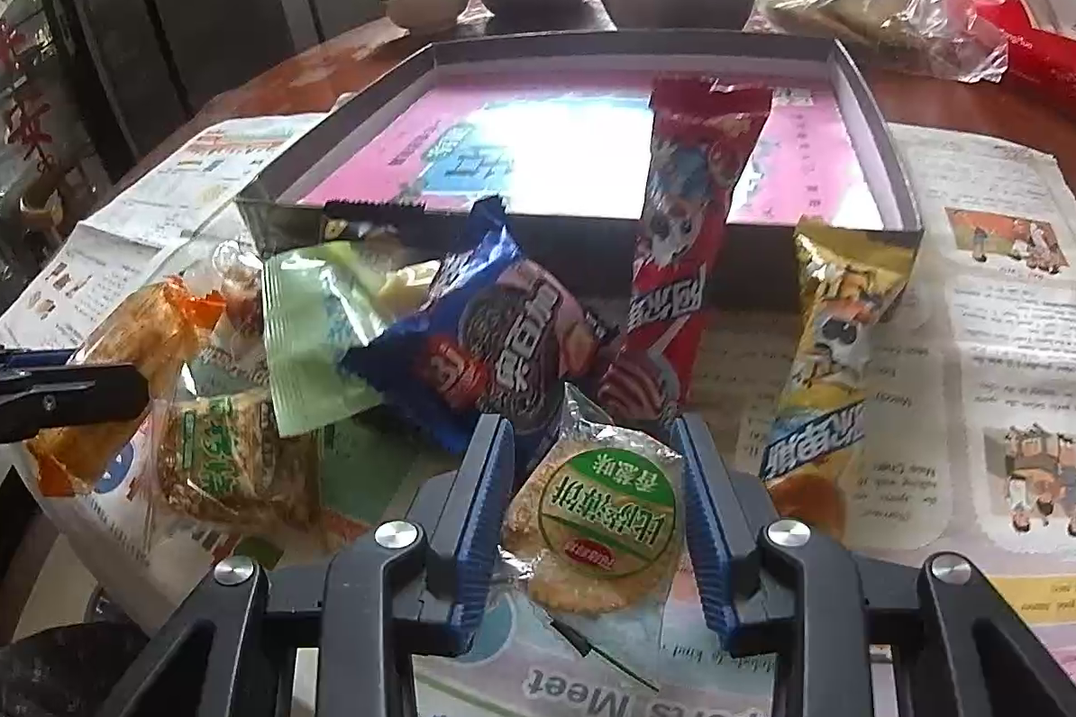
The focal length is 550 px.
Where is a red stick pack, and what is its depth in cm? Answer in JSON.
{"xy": [703, 129], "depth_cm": 15.6}
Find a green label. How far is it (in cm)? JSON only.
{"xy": [608, 503], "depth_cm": 10.2}
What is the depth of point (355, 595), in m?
0.062
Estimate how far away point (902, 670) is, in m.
0.060
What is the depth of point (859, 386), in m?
0.129
